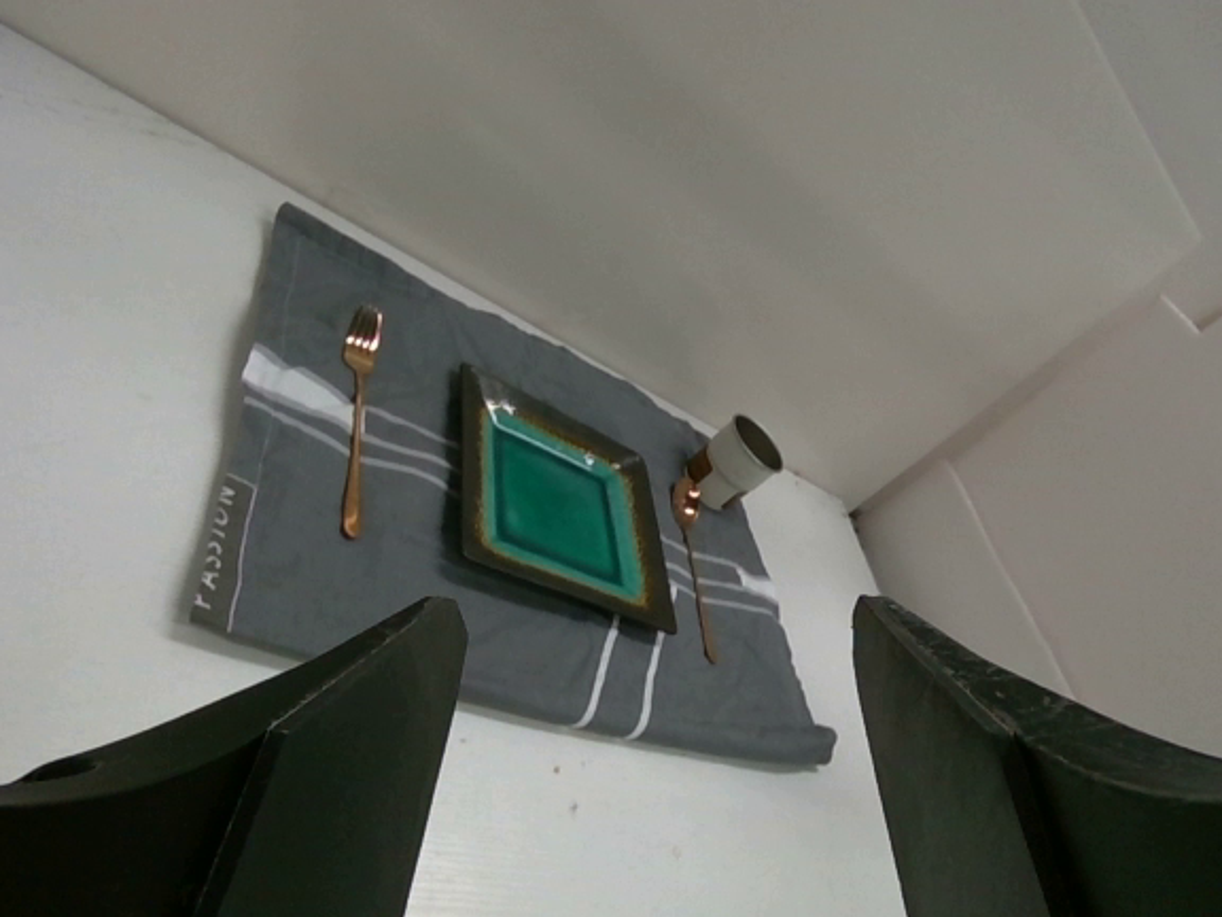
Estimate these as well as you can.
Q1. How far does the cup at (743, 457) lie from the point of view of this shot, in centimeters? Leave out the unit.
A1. 85.1

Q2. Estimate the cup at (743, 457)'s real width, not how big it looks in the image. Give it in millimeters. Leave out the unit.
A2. 91

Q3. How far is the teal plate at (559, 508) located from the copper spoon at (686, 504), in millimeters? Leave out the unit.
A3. 176

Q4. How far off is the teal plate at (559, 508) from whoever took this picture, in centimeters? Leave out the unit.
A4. 69.2

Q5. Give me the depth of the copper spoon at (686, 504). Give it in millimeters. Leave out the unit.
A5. 832

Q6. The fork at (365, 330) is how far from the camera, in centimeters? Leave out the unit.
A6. 63.3

